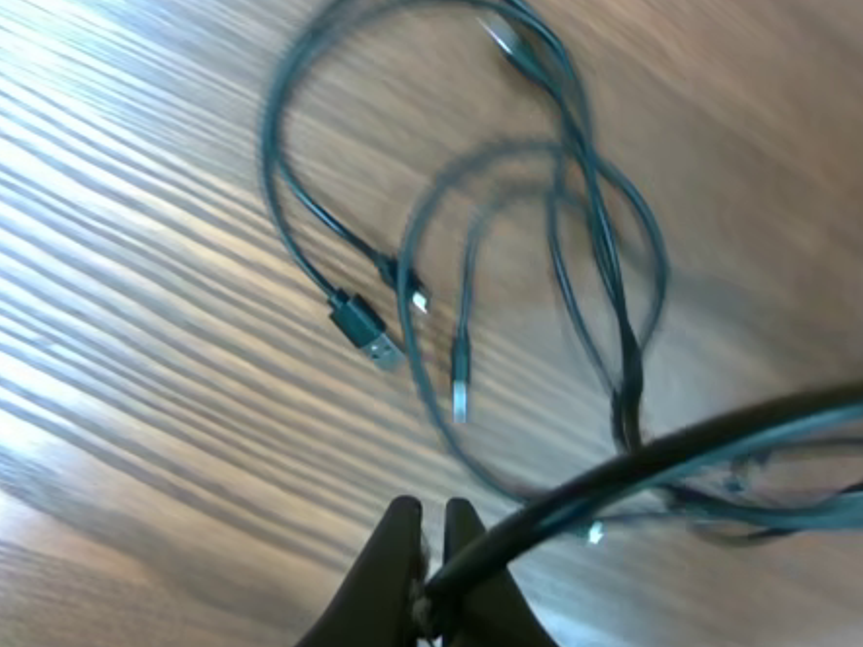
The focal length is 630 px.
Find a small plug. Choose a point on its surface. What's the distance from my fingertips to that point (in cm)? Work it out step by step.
Where the fingertips would meet: pixel (431, 531), depth ≈ 9.5 cm
Small plug: pixel (361, 324), depth ≈ 23.6 cm
Forward = object depth - fingertip depth = 23.6 - 9.5 = 14.1 cm
Right of the fingertips ≈ -2.7 cm
Down from the fingertips ≈ -2.7 cm
Distance = √(forward² + right² + down²) = √(14.1² + (-2.7)² + (-2.7)²) = 14.6 cm
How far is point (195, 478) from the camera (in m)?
0.236
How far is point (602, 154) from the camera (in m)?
0.251
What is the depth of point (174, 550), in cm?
23.9
